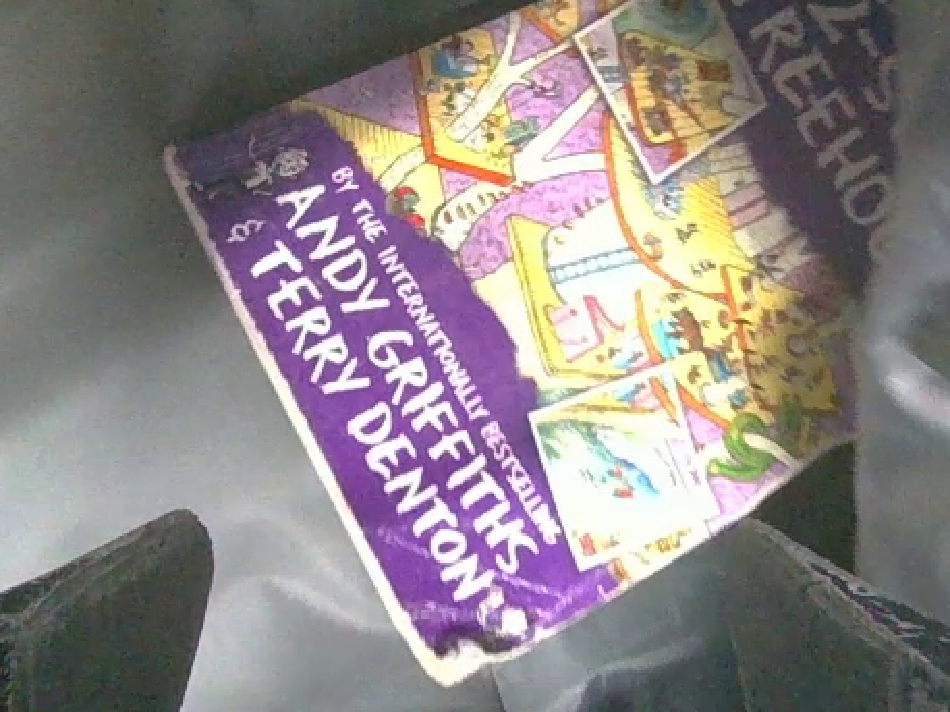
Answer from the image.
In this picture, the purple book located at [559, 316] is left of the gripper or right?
right
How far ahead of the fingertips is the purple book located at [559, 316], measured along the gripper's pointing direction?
roughly 6.5 cm
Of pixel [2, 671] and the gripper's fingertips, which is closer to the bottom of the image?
pixel [2, 671]
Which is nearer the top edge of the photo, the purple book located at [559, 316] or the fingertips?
the purple book located at [559, 316]
